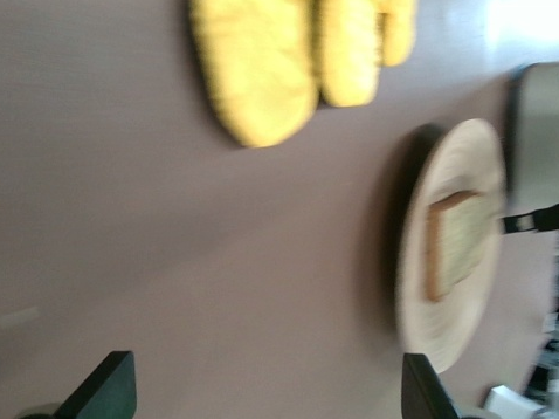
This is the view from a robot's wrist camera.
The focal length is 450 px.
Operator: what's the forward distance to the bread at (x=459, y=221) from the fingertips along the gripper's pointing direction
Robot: Close to 38.6 cm.
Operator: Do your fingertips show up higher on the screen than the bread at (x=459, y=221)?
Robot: No.
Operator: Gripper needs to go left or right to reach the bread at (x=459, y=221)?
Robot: I'd say right.
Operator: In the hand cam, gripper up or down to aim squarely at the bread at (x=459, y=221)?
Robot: That's a move up.
